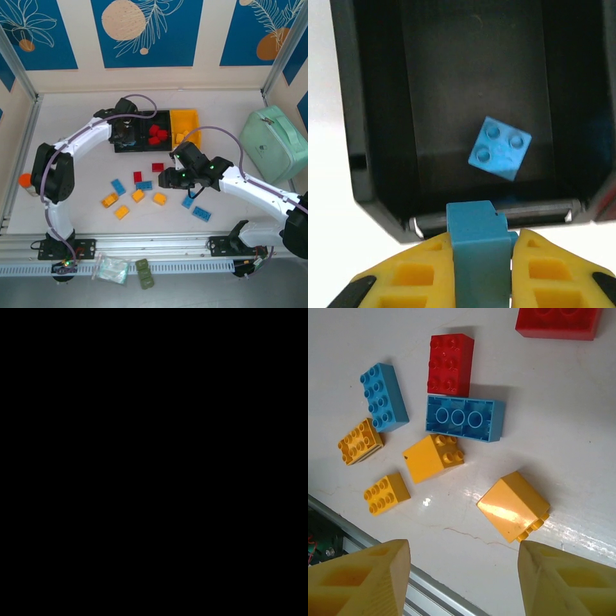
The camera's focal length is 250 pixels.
### Which is farther from the spot the photo was taken from, the light blue brick at [478, 256] or point [498, 25]?
point [498, 25]

### what is distance between point [400, 128] and the light blue brick at [478, 256]
approx. 3.8 in

### What is the direct line distance between point [384, 234] and point [475, 40]?
approx. 6.1 in

### In terms of distance from the camera, does point [472, 255] exceed point [475, 40]? (Y/N)
N

### Need the farther of point [384, 234] and point [400, 128] from the camera.
point [384, 234]

### Depth to point [461, 145], please.
approx. 7.1 in

### What is the depth value of point [539, 18]?
approx. 6.8 in

